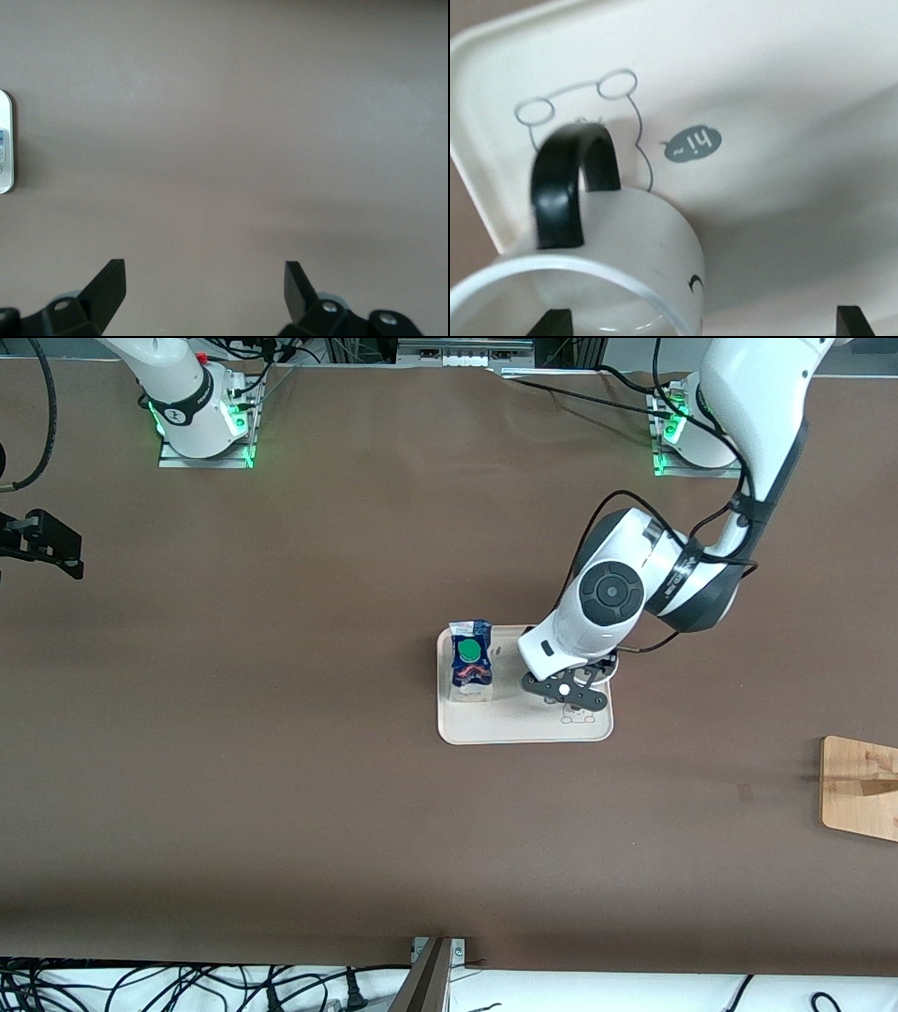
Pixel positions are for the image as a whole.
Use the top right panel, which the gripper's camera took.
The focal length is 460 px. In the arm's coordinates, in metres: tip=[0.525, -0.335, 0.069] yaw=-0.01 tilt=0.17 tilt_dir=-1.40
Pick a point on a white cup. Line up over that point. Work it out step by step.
White cup: pixel (619, 264)
Spot straight below the gripper: (706, 319)
Error right in the picture ≈ -0.026 m
Error up in the picture ≈ 0.029 m
Picture right, in the arm's axes = (cos(yaw), sin(yaw)) = (cos(-0.01), sin(-0.01)) = (1.000, -0.010)
Picture up, in the arm's axes = (-sin(yaw), cos(yaw)) = (0.010, 1.000)
Move = error right * picture right + error up * picture up = -0.026 * (1.000, -0.010) + 0.029 * (0.010, 1.000) = (-0.026, 0.029) m
Goal = tip + move = (0.525, -0.335) + (-0.026, 0.029) = (0.499, -0.306) m
Length of the move = sqrt((-0.026)^2 + 0.029^2) = 0.039 m
Lined up before the move (within 0.02 m)? 0.039 >= 0.02, so no
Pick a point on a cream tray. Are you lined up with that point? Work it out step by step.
Cream tray: pixel (828, 31)
Spot straight below the gripper: (706, 319)
Error right in the picture ≈ 0.057 m
Error up in the picture ≈ 0.098 m
Picture right, in the arm's axes = (cos(yaw), sin(yaw)) = (cos(-0.01), sin(-0.01)) = (1.000, -0.010)
Picture up, in the arm's axes = (-sin(yaw), cos(yaw)) = (0.010, 1.000)
Move = error right * picture right + error up * picture up = 0.057 * (1.000, -0.010) + 0.098 * (0.010, 1.000) = (0.058, 0.097) m
Goal = tip + move = (0.525, -0.335) + (0.058, 0.097) = (0.583, -0.238) m
Length of the move = sqrt(0.058^2 + 0.097^2) = 0.113 m
Lined up (within 0.02 m)? 0.113 >= 0.02, so no
